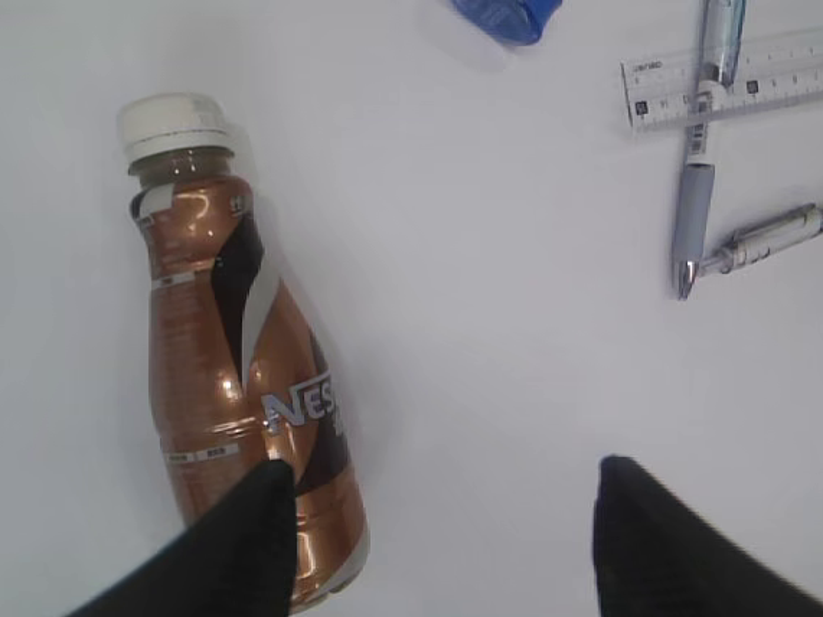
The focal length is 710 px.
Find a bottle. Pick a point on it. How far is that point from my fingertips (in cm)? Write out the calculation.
Where the fingertips would meet: pixel (447, 508), depth ≈ 12.0 cm
Bottle: pixel (239, 381), depth ≈ 21.2 cm
Ahead = object depth - fingertip depth = 21.2 - 12.0 = 9.2 cm
Right of the fingertips ≈ -6.0 cm
Down from the fingertips ≈ -1.4 cm
Straight-line distance = √(ahead² + right² + down²) = √(9.2² + (-6.0)² + (-1.4)²) = 11.1 cm
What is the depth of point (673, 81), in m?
0.286
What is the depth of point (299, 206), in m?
0.264
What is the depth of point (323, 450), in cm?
22.4
